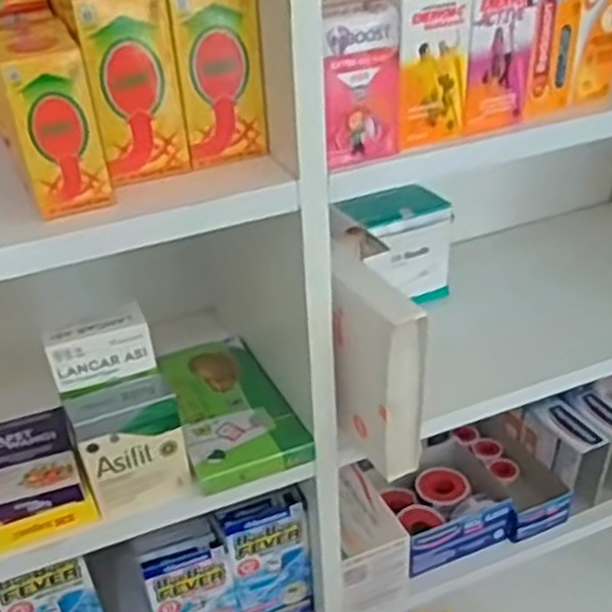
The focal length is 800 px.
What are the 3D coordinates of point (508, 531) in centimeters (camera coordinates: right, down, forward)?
(20.7, 23.0, 78.9)

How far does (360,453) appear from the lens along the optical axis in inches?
24.17

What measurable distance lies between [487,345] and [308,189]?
606 mm

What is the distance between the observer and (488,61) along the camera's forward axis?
0.531 m

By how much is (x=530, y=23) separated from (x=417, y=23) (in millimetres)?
83

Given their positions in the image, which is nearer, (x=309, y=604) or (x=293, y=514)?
(x=293, y=514)

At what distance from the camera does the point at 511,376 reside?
1.046 meters

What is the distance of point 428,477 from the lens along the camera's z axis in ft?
2.704

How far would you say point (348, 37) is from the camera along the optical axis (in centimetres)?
48.5

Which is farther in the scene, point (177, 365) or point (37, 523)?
point (177, 365)

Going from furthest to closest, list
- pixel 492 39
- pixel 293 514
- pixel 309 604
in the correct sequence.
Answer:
1. pixel 309 604
2. pixel 293 514
3. pixel 492 39

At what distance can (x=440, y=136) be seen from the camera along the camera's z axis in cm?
54.0

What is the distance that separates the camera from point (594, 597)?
3.270ft

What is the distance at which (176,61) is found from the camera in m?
0.487

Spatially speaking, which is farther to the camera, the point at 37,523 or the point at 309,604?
the point at 309,604

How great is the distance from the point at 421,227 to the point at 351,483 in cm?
24.8

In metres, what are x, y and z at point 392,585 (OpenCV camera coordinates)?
(0.083, 0.268, 0.735)

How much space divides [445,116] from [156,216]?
19.1 cm

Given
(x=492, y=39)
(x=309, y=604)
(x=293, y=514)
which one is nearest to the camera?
(x=492, y=39)

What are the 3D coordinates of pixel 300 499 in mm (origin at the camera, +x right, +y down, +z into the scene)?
(-5, 171, 687)

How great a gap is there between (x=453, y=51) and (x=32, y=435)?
0.386m

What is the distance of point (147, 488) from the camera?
576mm

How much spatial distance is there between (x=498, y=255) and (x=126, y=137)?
615mm
